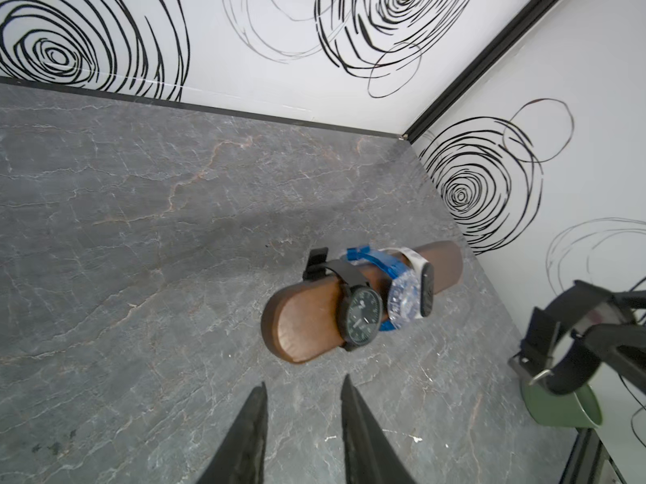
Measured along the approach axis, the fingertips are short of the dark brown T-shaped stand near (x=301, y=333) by seven centimetres.
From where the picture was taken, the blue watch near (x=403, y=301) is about twenty-one centimetres away.
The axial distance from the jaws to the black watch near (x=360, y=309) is nine centimetres.
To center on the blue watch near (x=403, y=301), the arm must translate right.
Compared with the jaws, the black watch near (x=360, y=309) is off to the right.
